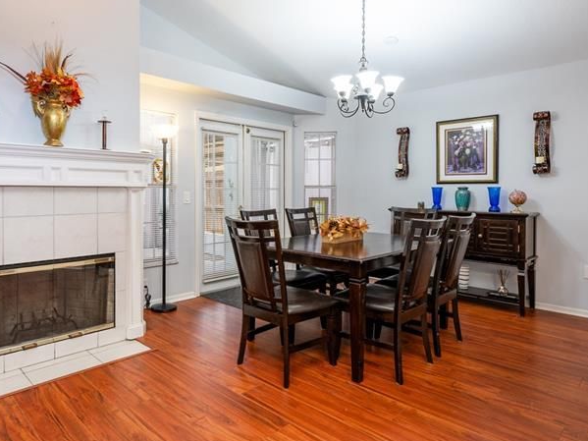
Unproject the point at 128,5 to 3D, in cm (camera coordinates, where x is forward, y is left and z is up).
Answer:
(327, 138, 178)

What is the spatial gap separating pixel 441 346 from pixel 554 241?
202 cm

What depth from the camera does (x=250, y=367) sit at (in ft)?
9.91

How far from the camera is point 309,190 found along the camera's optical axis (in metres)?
6.18

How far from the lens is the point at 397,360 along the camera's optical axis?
2859 mm

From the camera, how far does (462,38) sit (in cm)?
424

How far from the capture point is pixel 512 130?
4.88m

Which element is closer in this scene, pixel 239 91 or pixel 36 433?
pixel 36 433

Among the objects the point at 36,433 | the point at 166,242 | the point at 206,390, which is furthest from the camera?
the point at 166,242

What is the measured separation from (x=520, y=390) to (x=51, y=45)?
388 cm

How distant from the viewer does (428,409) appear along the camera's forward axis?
259cm

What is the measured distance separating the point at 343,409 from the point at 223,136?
3532 mm

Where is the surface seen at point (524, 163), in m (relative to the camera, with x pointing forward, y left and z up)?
(4.84, -2.40, 0.63)

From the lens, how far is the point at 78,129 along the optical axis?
118 inches

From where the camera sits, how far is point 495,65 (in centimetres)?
470

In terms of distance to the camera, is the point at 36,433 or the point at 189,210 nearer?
the point at 36,433

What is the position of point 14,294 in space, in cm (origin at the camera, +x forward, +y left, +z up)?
(278, 196, -51)

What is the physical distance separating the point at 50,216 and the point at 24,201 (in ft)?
0.69

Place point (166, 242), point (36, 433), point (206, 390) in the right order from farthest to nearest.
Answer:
point (166, 242), point (206, 390), point (36, 433)

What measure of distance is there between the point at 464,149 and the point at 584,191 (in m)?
1.18

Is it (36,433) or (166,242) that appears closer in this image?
(36,433)

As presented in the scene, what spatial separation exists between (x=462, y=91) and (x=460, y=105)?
16 centimetres

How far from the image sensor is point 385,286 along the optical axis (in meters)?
3.52
